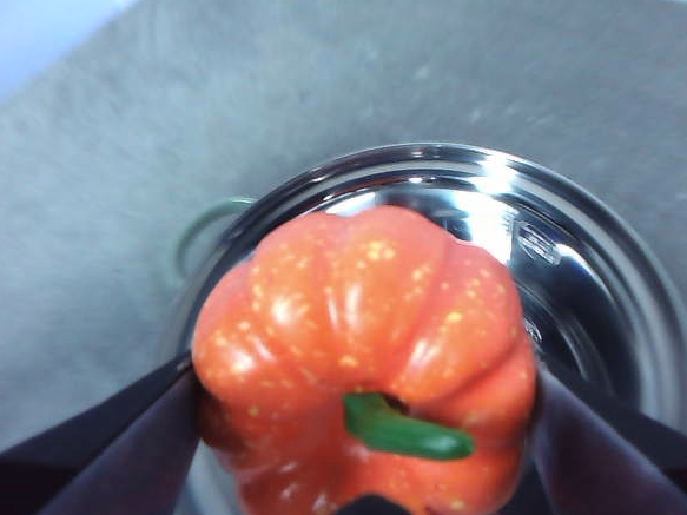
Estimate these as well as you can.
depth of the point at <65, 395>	41.8 centimeters.
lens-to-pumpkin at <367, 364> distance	9.0 centimeters.
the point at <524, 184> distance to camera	26.7 centimeters.
